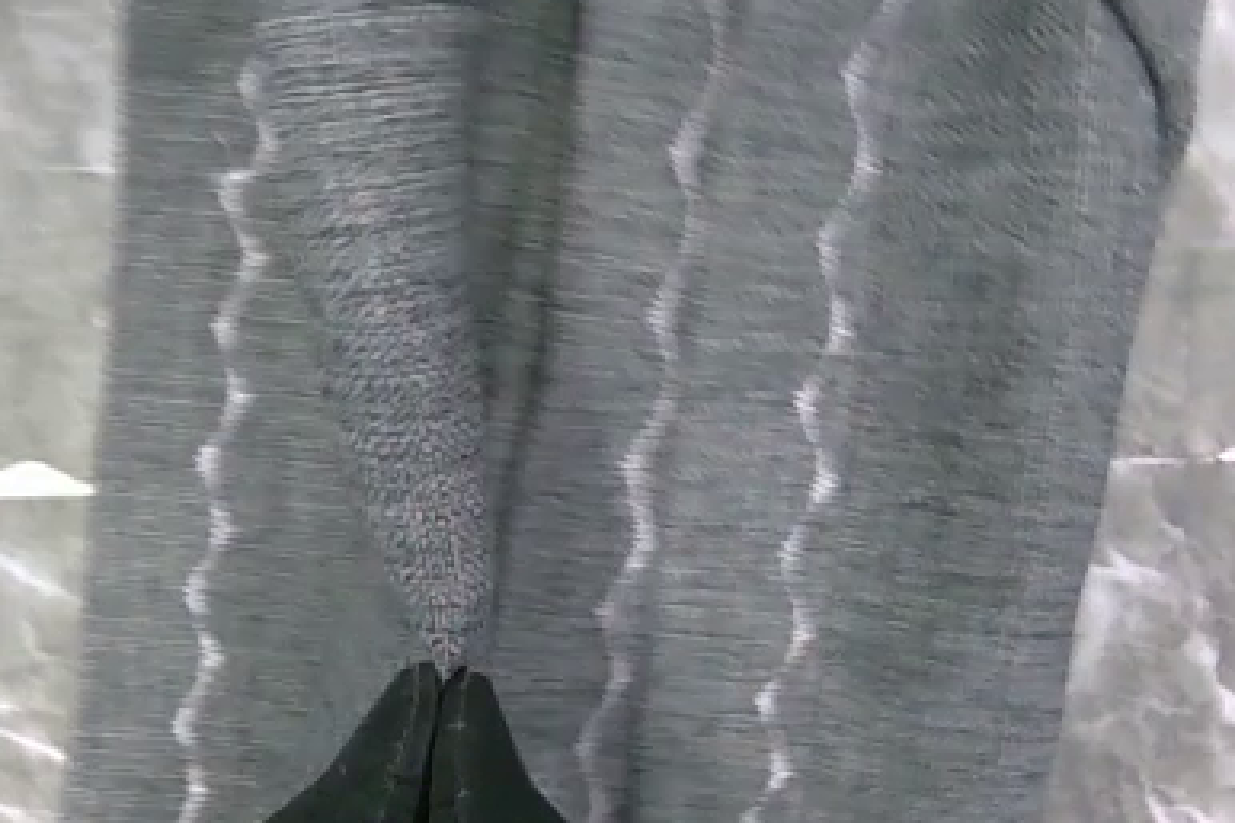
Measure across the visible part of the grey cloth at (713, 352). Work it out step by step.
True size ≈ 15.1 cm
Edge pixels: (112, 307), (1121, 383)
Size in the image = √((1121 - 112)² + (383 - 307)²) = 1012 px
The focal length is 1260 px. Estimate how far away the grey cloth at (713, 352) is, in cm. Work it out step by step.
Distance from the camera = focal length · true size / size in the image = 1260 · 15.1 / 1012 = 18.8 cm
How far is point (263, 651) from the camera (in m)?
0.21
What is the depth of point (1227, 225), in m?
0.18
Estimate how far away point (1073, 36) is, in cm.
16.6
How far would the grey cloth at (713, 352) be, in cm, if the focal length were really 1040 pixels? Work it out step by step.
Distance from the camera = focal length · true size / size in the image = 1040 · 15.1 / 1012 = 15.5 cm
